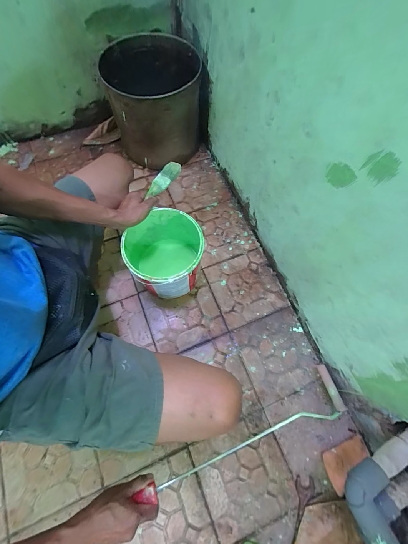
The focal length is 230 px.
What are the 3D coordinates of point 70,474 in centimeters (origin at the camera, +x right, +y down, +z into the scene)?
(-30.2, 45.7, 53.0)

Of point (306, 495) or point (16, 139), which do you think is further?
point (16, 139)

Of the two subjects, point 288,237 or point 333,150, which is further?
point 288,237

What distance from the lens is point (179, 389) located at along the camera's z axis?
359 mm

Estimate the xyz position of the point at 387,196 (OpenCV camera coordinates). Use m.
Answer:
(0.249, -0.103, 0.318)

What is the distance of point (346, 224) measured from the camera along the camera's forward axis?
1.310 ft

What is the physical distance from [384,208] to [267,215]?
1.083ft

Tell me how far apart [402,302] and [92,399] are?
1.563ft

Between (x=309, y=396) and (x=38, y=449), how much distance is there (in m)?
0.663

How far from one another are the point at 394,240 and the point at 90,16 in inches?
38.50

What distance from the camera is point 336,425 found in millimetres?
578

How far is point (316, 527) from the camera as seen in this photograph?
19.89 inches

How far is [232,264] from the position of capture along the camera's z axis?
0.721 m

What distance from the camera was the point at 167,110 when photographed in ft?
2.206

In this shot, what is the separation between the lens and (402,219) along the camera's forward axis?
1.006 ft

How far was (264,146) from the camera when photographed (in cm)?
55.1

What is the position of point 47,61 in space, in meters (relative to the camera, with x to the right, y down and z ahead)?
(-0.482, -0.648, 0.722)

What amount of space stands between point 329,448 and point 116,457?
494 millimetres

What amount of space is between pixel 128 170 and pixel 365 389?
29.07 inches

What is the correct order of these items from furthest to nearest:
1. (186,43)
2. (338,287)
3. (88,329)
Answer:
(186,43) > (338,287) > (88,329)

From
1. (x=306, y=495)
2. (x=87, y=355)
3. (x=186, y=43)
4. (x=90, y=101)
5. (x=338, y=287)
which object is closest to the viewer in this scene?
(x=87, y=355)

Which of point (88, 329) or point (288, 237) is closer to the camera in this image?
point (88, 329)

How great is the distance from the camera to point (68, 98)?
0.817 metres
